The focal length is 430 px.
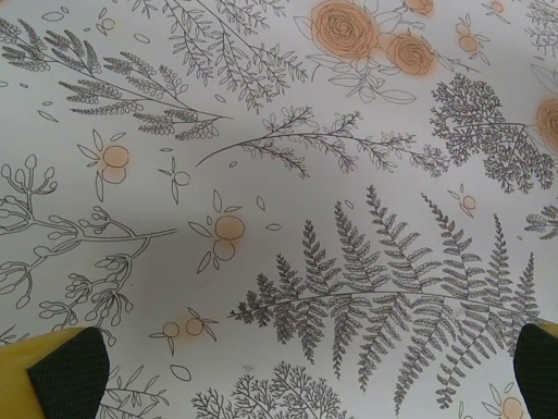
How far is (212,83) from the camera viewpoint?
0.20 meters

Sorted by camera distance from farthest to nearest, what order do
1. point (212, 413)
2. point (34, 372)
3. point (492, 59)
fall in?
1. point (492, 59)
2. point (212, 413)
3. point (34, 372)

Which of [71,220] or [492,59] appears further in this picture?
[492,59]

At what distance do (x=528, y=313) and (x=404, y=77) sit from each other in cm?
14.0

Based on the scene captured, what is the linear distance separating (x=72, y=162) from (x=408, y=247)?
156mm

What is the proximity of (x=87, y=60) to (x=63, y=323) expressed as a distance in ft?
0.38

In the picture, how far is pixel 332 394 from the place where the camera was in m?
0.18

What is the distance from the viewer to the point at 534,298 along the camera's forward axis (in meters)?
0.21

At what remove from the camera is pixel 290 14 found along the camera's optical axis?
0.22 meters

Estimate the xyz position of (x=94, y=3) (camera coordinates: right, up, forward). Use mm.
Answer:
(-89, 99, 202)

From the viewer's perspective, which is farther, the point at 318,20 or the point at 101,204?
the point at 318,20

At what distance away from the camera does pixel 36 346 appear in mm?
85

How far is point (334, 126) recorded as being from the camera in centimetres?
21.2

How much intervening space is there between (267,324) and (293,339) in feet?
0.04

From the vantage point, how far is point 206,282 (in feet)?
0.59

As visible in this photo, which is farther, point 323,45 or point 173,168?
point 323,45

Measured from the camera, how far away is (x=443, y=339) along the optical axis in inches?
7.71

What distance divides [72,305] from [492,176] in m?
0.21

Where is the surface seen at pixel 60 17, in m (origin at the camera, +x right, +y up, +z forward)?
(-0.101, 0.089, 0.197)

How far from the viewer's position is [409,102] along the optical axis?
22.6 cm

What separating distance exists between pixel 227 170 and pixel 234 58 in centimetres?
6.0

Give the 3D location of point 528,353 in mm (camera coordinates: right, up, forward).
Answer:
(53, -30, 88)

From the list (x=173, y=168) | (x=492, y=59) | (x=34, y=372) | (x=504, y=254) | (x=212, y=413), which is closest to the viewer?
(x=34, y=372)
